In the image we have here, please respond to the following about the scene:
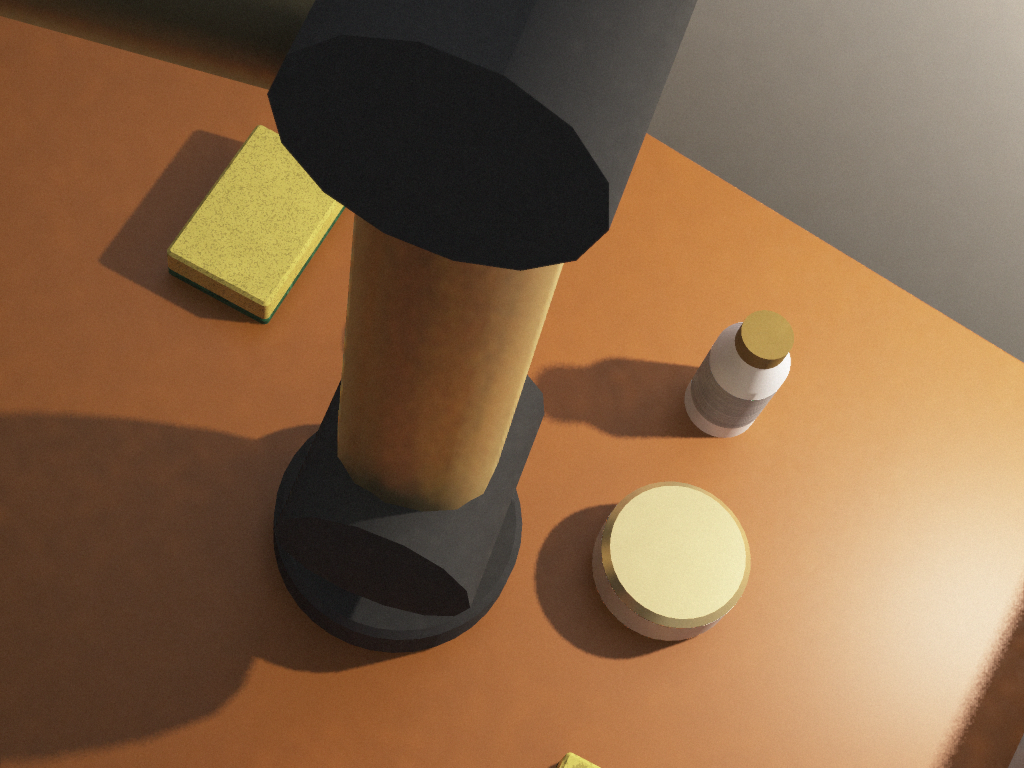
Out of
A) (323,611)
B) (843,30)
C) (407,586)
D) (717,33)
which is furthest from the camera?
(717,33)

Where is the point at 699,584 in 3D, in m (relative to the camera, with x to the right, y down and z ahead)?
(0.103, 0.110, 0.892)

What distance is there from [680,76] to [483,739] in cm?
67.1

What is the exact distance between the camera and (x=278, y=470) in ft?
3.01

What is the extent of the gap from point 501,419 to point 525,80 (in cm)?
29.1

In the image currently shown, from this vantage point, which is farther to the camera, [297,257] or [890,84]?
[890,84]

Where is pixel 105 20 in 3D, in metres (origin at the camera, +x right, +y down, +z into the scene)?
(-0.123, -0.110, 0.493)

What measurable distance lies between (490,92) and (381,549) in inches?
14.98

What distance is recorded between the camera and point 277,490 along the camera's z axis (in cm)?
91.4

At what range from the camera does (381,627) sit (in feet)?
2.81

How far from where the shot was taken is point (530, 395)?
31.97 inches

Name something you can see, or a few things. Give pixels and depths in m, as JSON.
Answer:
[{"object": "sponge", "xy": [254, 229], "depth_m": 0.947}, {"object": "can", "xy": [671, 561], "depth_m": 0.895}]

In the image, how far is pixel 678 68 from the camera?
1344mm

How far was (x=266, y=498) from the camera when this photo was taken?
0.91 m

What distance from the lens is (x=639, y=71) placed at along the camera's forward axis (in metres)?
0.45

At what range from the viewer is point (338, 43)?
16.71 inches

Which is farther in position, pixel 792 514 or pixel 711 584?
pixel 792 514

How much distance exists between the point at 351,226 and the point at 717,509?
28.1cm
